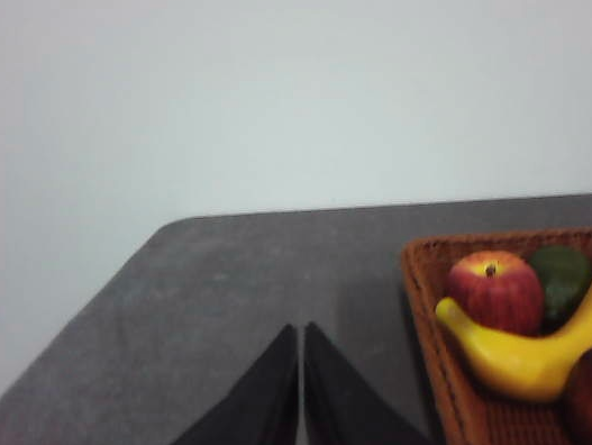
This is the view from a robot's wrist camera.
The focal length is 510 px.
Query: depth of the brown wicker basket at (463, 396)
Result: The camera is 275 mm from the brown wicker basket at (463, 396).
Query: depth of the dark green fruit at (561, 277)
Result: The camera is 390 mm from the dark green fruit at (561, 277).
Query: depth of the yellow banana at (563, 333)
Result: The camera is 335 mm from the yellow banana at (563, 333).
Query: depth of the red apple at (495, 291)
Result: The camera is 351 mm from the red apple at (495, 291).
